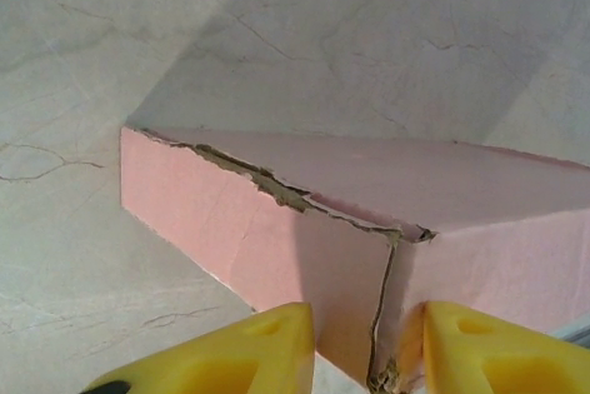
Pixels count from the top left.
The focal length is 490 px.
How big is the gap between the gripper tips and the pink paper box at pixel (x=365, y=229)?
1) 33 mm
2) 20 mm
2)
